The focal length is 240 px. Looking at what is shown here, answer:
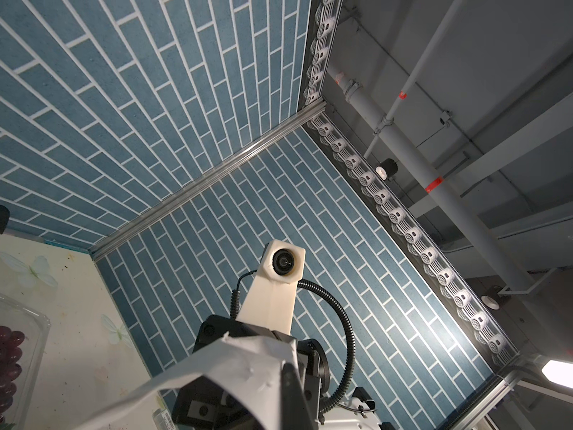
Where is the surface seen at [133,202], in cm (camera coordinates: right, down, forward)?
(-47.3, -3.4, 73.5)

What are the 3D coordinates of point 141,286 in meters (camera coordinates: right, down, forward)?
(-0.468, 0.217, 0.753)

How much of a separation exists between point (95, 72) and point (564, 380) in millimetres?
1196

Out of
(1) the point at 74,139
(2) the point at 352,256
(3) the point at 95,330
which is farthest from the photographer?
(2) the point at 352,256

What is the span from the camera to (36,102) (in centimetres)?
40.8

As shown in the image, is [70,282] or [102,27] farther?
[70,282]

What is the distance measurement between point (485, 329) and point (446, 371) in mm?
186

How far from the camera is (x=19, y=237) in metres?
0.54

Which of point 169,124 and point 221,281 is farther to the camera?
point 221,281

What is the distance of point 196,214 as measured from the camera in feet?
2.75

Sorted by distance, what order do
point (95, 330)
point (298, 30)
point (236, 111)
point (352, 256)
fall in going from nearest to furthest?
point (95, 330)
point (298, 30)
point (236, 111)
point (352, 256)

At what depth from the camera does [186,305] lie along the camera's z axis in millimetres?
744

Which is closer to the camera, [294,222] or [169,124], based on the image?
[169,124]

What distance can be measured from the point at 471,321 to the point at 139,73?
1.10 m

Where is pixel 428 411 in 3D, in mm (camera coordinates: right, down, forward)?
(423, 548, 694)

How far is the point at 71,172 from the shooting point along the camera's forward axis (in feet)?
1.75

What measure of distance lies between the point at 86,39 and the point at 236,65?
30.7 centimetres

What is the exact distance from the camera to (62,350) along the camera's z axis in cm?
45.0

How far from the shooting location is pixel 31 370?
0.31 meters

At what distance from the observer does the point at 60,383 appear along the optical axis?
0.41 m

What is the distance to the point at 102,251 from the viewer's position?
75.5 centimetres

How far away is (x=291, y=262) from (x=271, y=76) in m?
0.68

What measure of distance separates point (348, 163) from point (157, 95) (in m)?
0.65
